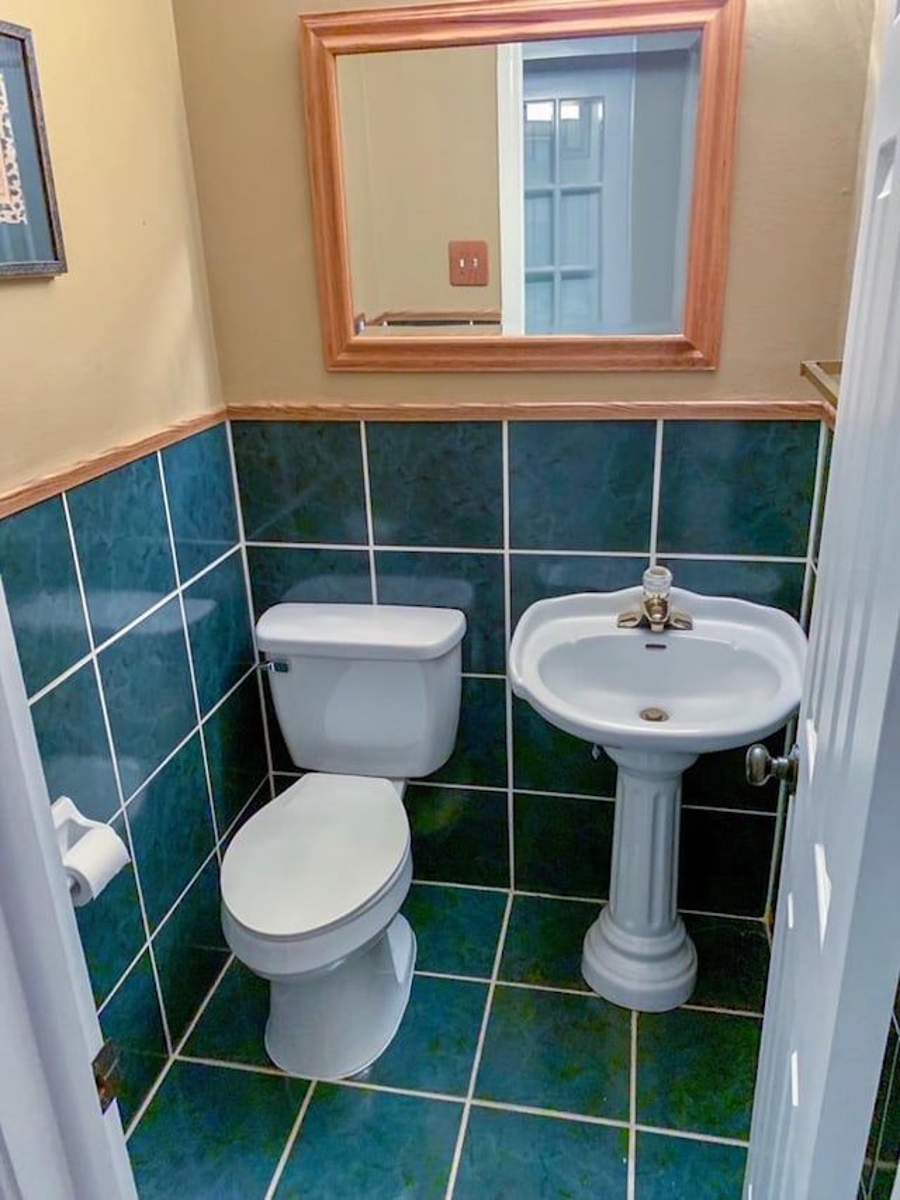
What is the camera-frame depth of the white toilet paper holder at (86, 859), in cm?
136.4
